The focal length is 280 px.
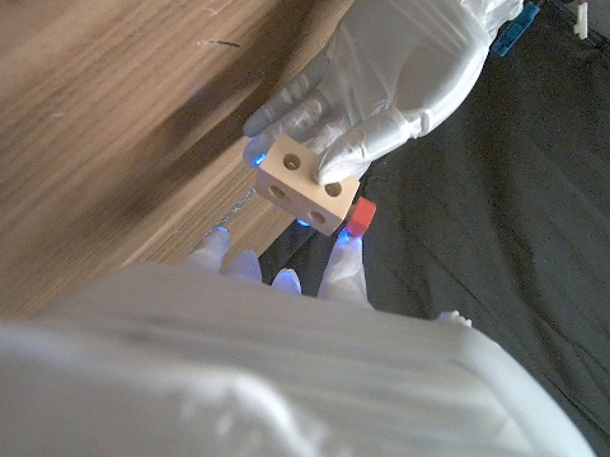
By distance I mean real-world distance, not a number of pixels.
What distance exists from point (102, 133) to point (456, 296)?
2.191 ft

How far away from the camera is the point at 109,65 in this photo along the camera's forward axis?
0.515 feet

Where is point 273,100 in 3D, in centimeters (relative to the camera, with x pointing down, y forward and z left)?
(-10.2, 24.9, 2.7)

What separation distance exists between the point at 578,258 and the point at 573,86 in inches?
18.01

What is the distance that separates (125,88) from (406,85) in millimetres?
176

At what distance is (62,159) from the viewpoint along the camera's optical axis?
0.169 m

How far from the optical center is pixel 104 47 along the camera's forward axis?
0.150m

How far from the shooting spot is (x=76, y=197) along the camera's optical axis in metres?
0.192

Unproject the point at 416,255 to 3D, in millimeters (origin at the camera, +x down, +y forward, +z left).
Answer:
(59, 641, -255)

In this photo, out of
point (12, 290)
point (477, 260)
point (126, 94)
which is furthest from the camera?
point (477, 260)

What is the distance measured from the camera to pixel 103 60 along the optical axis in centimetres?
15.3

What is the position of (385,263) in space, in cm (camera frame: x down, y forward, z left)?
(7.4, 63.4, -18.3)

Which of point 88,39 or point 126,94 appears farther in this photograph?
point 126,94

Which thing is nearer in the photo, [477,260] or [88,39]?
[88,39]

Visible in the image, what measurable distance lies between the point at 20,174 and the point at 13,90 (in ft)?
0.148

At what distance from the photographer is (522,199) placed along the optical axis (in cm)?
68.9

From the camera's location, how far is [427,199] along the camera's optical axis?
68.2 cm

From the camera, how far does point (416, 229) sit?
2.162 feet

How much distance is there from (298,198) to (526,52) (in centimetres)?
99.8

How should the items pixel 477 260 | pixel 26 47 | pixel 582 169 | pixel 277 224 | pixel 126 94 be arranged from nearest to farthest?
pixel 26 47, pixel 126 94, pixel 277 224, pixel 477 260, pixel 582 169

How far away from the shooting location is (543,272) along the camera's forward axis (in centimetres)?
64.1

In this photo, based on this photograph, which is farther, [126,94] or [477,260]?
[477,260]
